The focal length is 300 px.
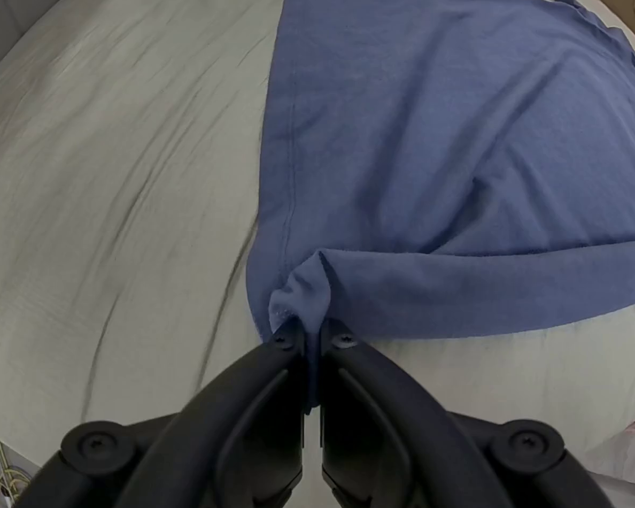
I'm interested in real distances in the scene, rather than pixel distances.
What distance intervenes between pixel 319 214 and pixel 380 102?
3.58 inches

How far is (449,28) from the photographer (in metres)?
0.215

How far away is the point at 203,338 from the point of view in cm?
13.2

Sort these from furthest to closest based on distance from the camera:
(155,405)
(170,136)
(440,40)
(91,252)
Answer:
(440,40) → (170,136) → (91,252) → (155,405)

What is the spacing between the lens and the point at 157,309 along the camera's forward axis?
13.4cm

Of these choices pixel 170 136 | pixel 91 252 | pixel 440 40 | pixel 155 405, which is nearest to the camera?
pixel 155 405

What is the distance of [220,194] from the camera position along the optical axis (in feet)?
0.509

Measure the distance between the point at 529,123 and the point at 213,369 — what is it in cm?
25.9

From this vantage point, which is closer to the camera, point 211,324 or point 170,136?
point 211,324

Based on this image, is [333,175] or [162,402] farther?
[333,175]

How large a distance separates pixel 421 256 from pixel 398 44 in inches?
7.17

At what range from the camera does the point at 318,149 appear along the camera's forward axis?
6.51 inches

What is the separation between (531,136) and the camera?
0.175 metres

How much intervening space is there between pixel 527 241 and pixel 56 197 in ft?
0.973

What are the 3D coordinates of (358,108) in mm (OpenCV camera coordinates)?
(27, -91, 176)

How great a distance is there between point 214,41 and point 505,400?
0.321 meters

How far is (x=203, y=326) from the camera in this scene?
13.3 cm

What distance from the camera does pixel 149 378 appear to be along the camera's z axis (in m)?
0.123

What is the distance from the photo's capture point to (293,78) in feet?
0.609

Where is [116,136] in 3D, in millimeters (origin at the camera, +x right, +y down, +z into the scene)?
(-138, -75, 167)

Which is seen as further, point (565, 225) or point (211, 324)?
point (565, 225)

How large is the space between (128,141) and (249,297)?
133mm

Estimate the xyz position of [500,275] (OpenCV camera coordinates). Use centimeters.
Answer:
(9.4, 1.5, 14.0)
